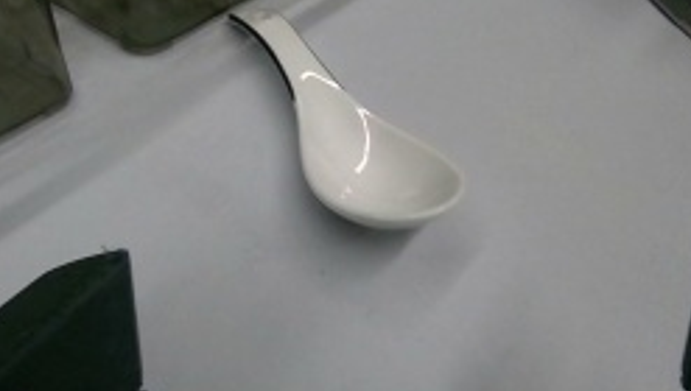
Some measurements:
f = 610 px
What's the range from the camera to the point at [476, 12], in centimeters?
about 27.6 cm
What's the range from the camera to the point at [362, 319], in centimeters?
about 16.2 cm
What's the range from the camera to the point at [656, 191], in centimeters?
about 21.0 cm
